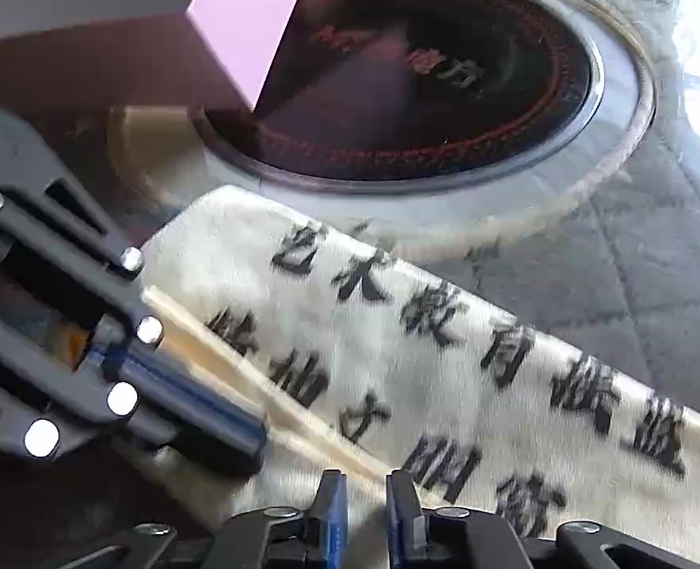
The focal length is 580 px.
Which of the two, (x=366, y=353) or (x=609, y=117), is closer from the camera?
(x=366, y=353)

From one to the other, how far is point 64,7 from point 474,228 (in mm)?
369

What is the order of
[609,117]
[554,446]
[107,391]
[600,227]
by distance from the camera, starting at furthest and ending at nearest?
[609,117] > [600,227] > [554,446] > [107,391]

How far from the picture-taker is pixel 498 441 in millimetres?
179

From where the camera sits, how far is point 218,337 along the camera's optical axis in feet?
0.699

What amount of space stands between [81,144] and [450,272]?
0.237 meters

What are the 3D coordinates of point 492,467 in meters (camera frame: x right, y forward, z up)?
(0.044, 0.175, -0.057)

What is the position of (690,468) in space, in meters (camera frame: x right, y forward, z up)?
(0.109, 0.160, -0.057)

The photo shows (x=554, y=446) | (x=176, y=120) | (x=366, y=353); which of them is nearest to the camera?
(x=554, y=446)

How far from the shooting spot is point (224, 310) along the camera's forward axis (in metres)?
0.218

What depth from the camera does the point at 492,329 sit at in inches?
7.86

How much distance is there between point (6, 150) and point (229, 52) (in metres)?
0.136

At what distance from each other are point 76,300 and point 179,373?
0.133ft

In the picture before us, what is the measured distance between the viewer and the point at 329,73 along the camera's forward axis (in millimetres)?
335

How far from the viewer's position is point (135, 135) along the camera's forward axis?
0.323 m

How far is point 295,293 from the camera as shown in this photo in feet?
0.719

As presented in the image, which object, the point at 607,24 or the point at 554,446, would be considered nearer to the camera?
the point at 554,446

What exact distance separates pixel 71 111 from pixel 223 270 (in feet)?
0.694

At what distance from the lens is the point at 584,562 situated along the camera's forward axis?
7.6 cm

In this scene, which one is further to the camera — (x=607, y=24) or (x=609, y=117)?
(x=607, y=24)

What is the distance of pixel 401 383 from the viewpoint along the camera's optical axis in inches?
7.70

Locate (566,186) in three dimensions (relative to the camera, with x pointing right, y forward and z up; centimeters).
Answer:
(9.8, 25.5, 4.6)

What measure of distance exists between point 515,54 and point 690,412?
0.784ft
